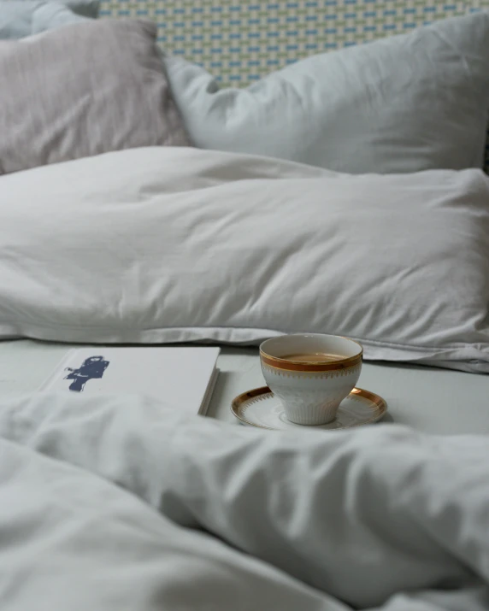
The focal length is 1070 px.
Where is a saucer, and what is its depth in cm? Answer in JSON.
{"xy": [277, 419], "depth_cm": 98.3}
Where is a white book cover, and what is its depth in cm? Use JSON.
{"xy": [140, 374], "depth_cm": 107.8}
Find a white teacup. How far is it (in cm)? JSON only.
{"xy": [311, 373], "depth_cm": 93.6}
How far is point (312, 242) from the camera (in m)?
1.15
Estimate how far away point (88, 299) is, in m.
1.20
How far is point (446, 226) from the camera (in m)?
1.15
